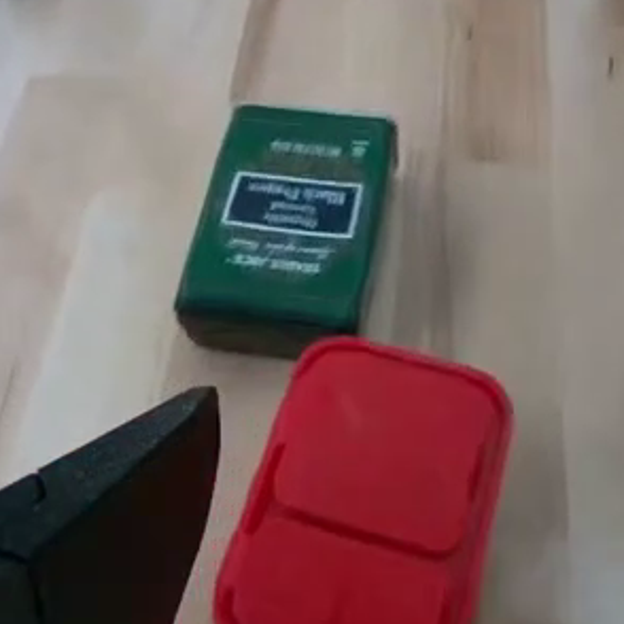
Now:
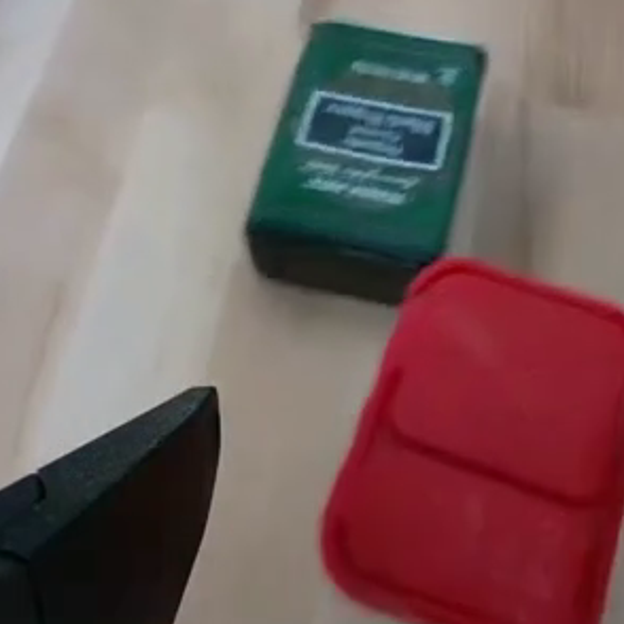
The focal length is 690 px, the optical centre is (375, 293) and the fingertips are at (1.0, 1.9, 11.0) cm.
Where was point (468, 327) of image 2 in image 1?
[344, 400]
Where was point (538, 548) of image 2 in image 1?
[402, 601]
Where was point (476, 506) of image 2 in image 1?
[348, 566]
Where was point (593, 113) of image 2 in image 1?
[506, 165]
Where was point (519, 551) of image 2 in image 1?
[385, 605]
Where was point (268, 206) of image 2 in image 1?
[196, 283]
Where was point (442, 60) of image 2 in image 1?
[354, 133]
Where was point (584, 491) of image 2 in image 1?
[443, 545]
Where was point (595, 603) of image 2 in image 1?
out of view
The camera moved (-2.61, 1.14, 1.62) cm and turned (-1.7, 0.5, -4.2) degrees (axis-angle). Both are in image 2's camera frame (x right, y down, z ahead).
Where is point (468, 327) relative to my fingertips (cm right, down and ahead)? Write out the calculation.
Match in image 1: (344, 400)
Lens distortion: small
Without the rotation = (344, 400) rotated by (1.7, -0.5, 4.2) degrees = (331, 376)
Parallax in x = 331 - 468 = -137 px
Pixels from centre = 331 - 375 = -44 px
Depth = (focal length · move right - pixels from centre · move ahead) / parallax = (690 · (-2.61) - (-44) · 1.62) / (-137) = (-1800.9 - (-71.28)) / (-137) = -1729.62 / (-137) = 12.6 cm
Right of the camera = (x - centre x) · depth / focal length = (468 - 375) · 12.6 / 690 = 1.7 cm
Down from the camera = (y - centre y) · depth / focal length = (327 - 293) · 12.6 / 690 = 0.6 cm
From the fingertips = (right, down, depth) - fingertips = (1.7, 0.6, 12.6) - (1.0, 1.9, 11.0) = (0.7, -1.3, 1.6) cm
Would closing now pinch that exact spot? no
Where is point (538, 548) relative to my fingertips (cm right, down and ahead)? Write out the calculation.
Match in image 1: (402, 601)
Lens distortion: small
Without the rotation = (402, 601) rotated by (1.7, -0.5, 4.2) degrees = (374, 578)
Parallax in x = 374 - 538 = -164 px
Pixels from centre = 374 - 375 = -1 px
Depth = (focal length · move right - pixels from centre · move ahead) / parallax = (690 · (-2.61) - (-1) · 1.62) / (-164) = (-1800.9 - (-1.62)) / (-164) = -1799.28 / (-164) = 11.0 cm
Right of the camera = (x - centre x) · depth / focal length = (538 - 375) · 11.0 / 690 = 2.6 cm
Down from the camera = (y - centre y) · depth / focal length = (548 - 293) · 11.0 / 690 = 4.1 cm
From the fingertips = (right, down, depth) - fingertips = (2.6, 4.1, 11.0) - (1.0, 1.9, 11.0) = (1.6, 2.2, 0.0) cm
Would closing now pinch that exact spot? no
